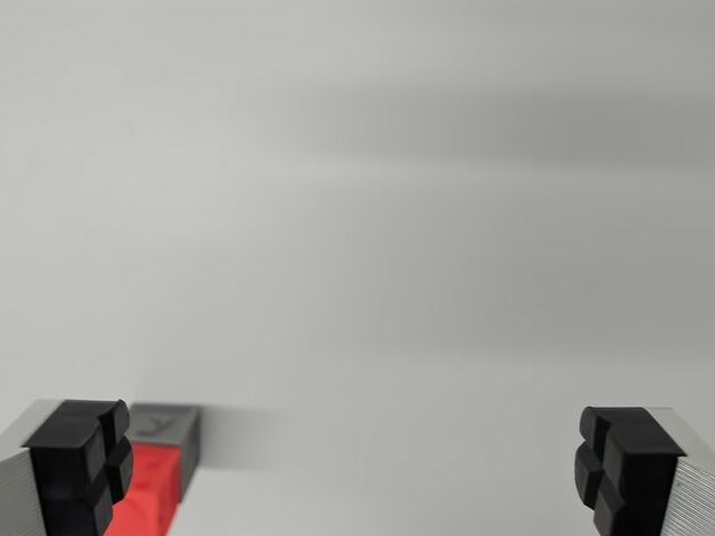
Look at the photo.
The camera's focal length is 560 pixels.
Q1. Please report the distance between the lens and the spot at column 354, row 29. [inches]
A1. 15.5

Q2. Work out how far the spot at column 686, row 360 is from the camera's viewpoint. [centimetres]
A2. 46.5

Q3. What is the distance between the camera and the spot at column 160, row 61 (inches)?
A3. 15.5

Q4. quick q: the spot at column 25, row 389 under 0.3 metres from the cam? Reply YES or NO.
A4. NO.

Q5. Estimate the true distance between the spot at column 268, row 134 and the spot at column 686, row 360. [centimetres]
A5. 37.7

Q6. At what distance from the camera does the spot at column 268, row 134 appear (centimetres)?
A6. 40.9

